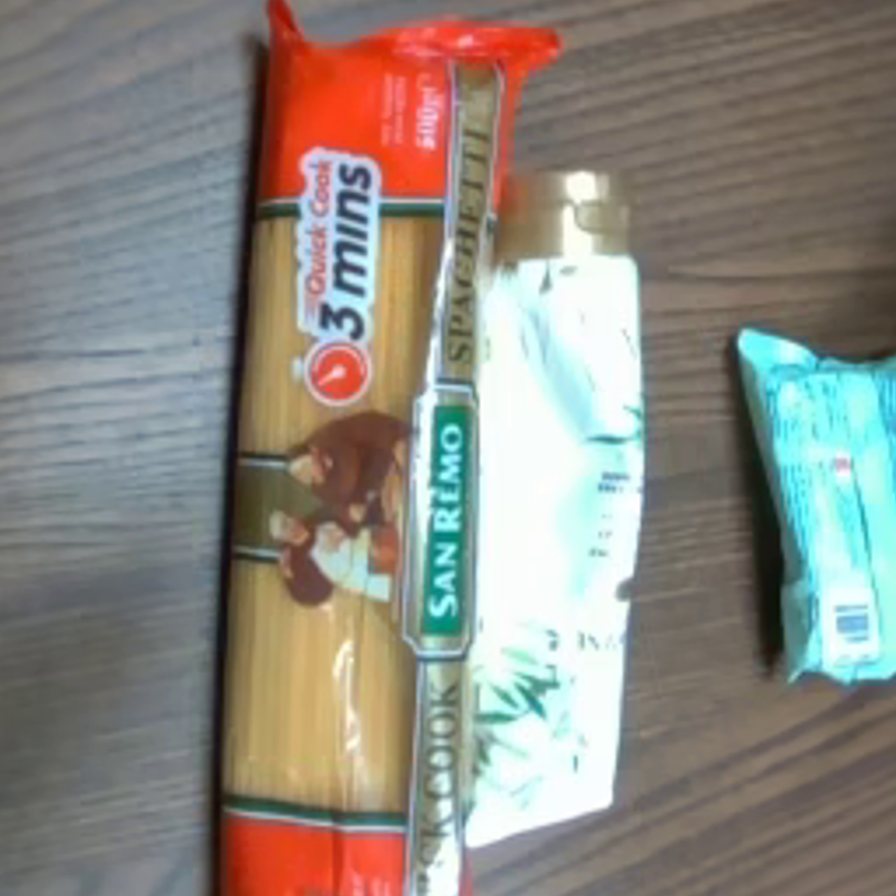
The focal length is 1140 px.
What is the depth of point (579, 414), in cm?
34.8
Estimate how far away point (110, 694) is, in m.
0.356
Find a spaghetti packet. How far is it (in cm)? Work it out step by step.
Pixel: (348, 750)
Endpoints: (233, 500), (474, 519)
Size in the image = sqrt((474 - 233)^2 + (519 - 500)^2) = 242 px
Actual size ≈ 7.3 cm
Depth = focal length * actual size / size in the image = 1140 * 7.3 / 242 = 34.4 cm
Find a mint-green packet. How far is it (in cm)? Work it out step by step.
Pixel: (876, 610)
Endpoints: (846, 361), (894, 672)
Size in the image = sqrt((894 - 846)^2 + (672 - 361)^2) = 315 px
Actual size ≈ 10.9 cm
Depth = focal length * actual size / size in the image = 1140 * 10.9 / 315 = 39.4 cm
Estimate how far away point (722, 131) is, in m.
0.408
